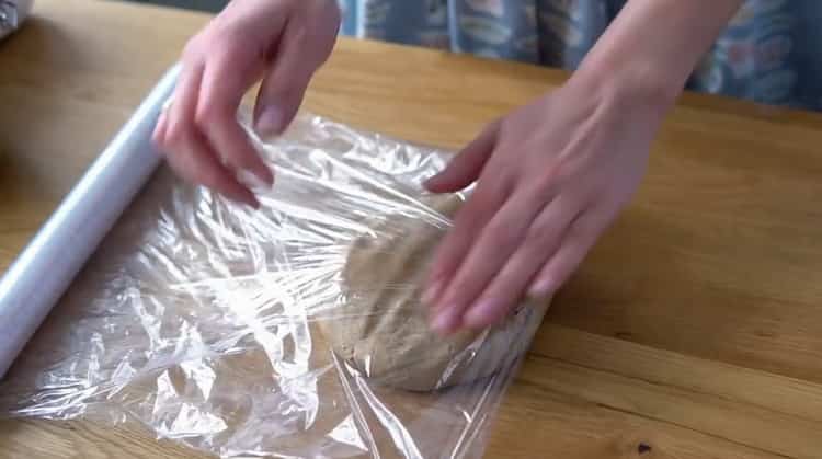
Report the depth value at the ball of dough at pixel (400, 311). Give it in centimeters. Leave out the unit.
78.5
